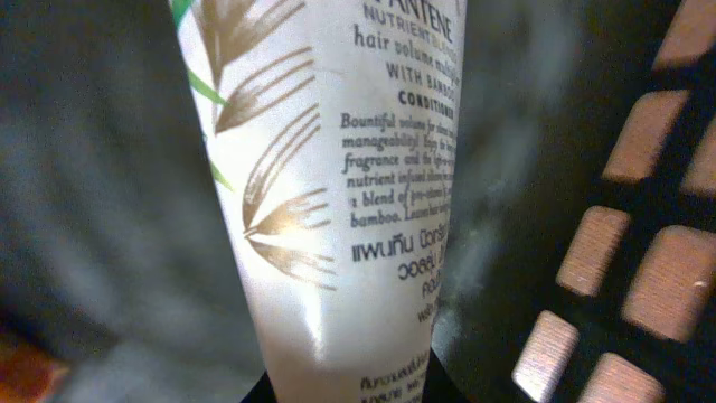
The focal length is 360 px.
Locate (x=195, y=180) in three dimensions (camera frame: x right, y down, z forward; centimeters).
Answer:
(-5.1, -0.7, 11.3)

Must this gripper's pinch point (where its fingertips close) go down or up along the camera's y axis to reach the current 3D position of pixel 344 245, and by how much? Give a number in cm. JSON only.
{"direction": "up", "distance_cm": 2.7}

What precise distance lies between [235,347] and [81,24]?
0.11m

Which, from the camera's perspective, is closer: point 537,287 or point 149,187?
point 149,187

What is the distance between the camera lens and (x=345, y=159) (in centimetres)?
5.4

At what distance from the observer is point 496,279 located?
0.457ft

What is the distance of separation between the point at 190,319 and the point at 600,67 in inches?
6.45

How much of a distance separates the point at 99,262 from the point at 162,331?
0.098ft

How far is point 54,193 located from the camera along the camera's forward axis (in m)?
0.11

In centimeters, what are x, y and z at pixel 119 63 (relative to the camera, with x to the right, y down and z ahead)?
(-6.9, -4.0, 10.4)

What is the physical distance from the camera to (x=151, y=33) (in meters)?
0.10

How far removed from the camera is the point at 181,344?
121 millimetres

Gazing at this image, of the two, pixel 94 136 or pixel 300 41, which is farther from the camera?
pixel 94 136

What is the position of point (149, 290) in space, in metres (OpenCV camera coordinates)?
(-0.068, 0.028, 0.116)

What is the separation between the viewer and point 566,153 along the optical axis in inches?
5.11

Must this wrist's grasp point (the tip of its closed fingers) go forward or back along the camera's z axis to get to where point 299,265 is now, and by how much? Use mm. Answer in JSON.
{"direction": "back", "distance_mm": 40}

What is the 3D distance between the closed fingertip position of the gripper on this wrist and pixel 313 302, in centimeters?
4.4

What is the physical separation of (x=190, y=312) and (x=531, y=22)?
15.2 cm

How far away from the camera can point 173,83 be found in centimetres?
10.7

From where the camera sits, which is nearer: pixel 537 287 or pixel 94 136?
pixel 94 136

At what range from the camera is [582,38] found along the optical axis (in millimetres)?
124

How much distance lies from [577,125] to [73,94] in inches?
6.39

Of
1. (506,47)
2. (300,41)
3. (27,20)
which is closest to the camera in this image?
(300,41)

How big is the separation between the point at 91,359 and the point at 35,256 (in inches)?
1.46

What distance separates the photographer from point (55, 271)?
111mm

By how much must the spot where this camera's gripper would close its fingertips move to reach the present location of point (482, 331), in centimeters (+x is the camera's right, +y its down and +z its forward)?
(4.9, 1.6, 4.5)

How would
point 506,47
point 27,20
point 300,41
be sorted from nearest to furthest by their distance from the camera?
point 300,41 < point 27,20 < point 506,47
